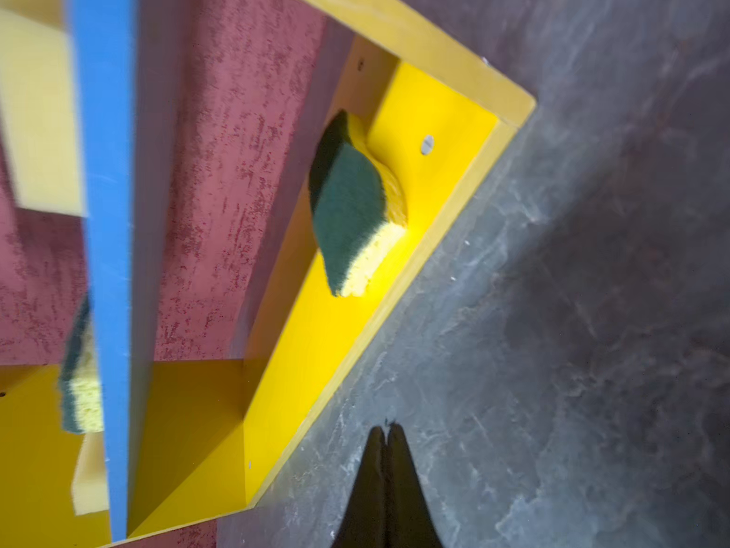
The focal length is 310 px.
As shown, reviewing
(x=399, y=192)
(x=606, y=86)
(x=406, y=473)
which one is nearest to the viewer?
(x=406, y=473)

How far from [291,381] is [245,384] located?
0.215 metres

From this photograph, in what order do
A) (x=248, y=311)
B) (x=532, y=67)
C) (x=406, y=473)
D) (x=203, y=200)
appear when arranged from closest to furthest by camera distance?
(x=406, y=473) → (x=532, y=67) → (x=203, y=200) → (x=248, y=311)

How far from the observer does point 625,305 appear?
0.094 m

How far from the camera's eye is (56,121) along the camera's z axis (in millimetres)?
120

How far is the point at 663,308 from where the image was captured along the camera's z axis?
0.086 metres

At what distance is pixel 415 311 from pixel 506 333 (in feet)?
0.198

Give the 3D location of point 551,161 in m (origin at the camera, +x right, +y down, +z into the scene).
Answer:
(0.073, -0.041, 0.118)

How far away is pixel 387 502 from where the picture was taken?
0.067 m

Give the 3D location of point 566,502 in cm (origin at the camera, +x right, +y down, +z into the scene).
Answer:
(6.8, 7.1, 10.3)

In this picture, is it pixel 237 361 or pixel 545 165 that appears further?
pixel 237 361

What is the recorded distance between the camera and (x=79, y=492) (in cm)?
28.6

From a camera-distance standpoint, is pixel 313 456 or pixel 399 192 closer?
pixel 399 192

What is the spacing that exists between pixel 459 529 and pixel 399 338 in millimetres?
89

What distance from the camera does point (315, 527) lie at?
263 millimetres

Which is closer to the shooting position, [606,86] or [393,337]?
[606,86]

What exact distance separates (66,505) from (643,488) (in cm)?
50.4

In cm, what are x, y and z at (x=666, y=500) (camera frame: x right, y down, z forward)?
(8.2, 5.7, 8.2)

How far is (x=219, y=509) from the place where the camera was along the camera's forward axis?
402mm

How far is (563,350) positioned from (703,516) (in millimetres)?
48

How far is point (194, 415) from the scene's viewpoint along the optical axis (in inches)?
17.80

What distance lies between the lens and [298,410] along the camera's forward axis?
0.293 meters

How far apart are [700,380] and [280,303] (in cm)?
34.9
